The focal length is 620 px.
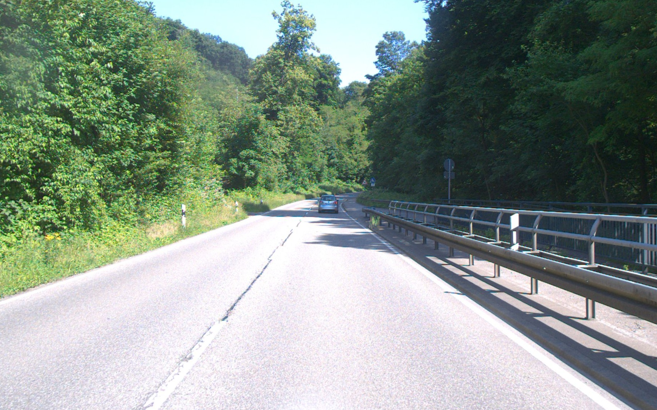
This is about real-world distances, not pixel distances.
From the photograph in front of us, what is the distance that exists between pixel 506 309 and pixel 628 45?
48.2 feet

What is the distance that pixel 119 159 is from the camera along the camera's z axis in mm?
20923

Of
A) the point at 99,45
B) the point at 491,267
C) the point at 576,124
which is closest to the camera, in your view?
the point at 491,267

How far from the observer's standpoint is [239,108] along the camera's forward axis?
70583mm

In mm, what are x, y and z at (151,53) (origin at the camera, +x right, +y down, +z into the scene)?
(-5963, -4874, 20747)

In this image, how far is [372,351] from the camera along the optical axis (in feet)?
20.5

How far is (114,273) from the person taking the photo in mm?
12463

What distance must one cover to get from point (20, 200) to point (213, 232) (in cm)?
1247

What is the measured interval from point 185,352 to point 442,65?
36452 mm

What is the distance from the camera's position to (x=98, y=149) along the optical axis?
19183 millimetres

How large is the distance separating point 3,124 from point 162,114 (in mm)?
11359

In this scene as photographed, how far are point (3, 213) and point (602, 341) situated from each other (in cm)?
1161

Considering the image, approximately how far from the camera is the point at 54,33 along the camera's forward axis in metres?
14.6

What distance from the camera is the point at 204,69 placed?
23316 mm

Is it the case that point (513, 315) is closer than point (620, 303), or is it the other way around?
point (620, 303)

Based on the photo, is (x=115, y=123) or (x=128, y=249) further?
(x=115, y=123)

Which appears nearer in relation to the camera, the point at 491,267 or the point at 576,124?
the point at 491,267

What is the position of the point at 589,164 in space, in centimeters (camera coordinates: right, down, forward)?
(1085, -161, 2560)

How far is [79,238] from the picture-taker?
1556 centimetres

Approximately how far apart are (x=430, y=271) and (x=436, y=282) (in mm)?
1734

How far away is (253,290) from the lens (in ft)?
33.9

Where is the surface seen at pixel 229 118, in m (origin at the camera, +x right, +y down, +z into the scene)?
(-11.09, -9.27, 69.10)

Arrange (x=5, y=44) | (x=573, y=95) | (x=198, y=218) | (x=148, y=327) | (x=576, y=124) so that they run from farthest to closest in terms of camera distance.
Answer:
(x=198, y=218)
(x=576, y=124)
(x=573, y=95)
(x=5, y=44)
(x=148, y=327)
